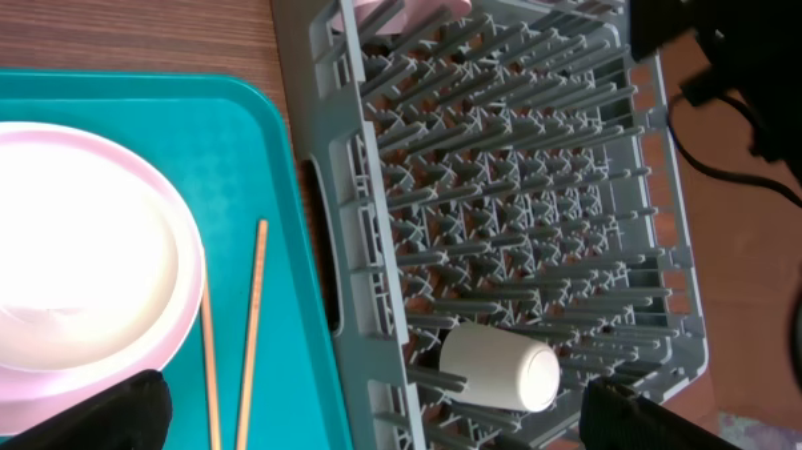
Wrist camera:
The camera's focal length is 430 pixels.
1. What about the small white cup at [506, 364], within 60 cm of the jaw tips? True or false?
true
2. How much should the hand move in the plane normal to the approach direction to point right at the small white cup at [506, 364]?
right by 10.7 cm, down by 17.5 cm
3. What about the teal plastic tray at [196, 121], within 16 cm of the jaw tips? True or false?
false
